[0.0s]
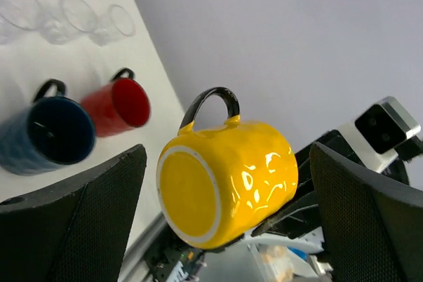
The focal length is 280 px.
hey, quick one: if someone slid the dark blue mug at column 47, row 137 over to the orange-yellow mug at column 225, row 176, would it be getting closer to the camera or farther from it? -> closer
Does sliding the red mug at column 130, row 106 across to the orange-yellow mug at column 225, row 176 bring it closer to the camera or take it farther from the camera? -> closer
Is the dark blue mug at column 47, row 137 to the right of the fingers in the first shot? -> no
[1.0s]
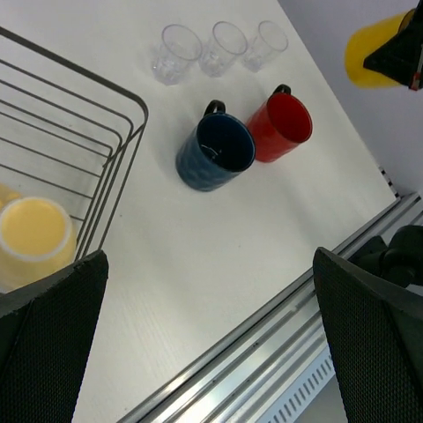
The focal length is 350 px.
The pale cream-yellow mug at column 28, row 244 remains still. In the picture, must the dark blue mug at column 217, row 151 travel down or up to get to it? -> down
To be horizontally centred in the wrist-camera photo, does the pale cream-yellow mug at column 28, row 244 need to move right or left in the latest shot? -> right
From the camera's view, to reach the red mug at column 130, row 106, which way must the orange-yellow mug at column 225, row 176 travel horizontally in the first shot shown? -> left
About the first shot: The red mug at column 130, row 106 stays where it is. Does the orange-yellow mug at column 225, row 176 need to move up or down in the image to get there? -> up
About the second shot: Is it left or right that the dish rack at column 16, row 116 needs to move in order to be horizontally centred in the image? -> right
